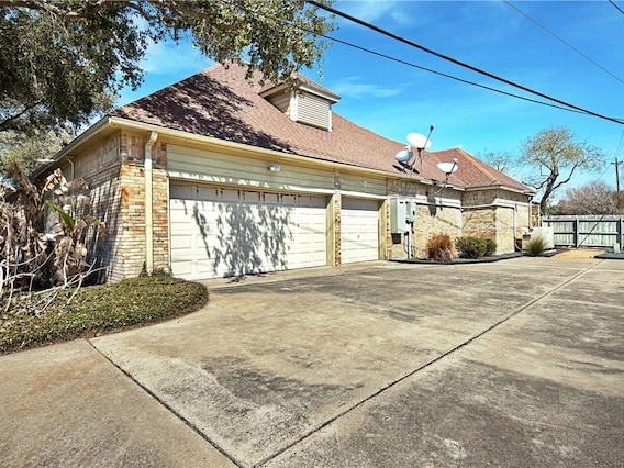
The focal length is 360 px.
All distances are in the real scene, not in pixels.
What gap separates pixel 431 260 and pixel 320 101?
7245 mm

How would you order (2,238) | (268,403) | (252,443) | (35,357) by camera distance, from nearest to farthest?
(252,443) < (268,403) < (35,357) < (2,238)

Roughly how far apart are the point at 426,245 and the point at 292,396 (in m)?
12.5

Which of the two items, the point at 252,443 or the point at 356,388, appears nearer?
the point at 252,443

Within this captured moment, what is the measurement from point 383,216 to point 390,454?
1169 cm

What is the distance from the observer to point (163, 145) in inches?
299

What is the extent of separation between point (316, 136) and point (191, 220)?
6087 mm

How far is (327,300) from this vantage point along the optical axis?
6.25 meters

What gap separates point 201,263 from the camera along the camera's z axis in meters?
8.47

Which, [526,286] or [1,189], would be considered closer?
[1,189]

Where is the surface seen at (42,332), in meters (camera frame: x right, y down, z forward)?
(-3.08, 1.12, 4.01)

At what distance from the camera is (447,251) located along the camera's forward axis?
13.1 m

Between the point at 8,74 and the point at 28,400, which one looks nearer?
the point at 28,400

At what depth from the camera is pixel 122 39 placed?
8.92 meters

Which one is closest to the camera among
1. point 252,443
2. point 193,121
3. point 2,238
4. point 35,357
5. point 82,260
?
point 252,443

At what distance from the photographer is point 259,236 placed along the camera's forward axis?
965cm

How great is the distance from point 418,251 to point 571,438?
41.1 feet

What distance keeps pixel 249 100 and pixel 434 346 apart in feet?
34.9

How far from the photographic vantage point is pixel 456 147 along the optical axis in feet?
67.9

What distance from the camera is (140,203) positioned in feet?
23.5

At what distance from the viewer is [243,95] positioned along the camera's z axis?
12.2 m

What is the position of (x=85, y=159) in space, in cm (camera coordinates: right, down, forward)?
(-585, -191, 907)

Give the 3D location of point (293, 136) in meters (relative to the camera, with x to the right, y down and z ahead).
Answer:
(-0.59, -3.12, 11.40)
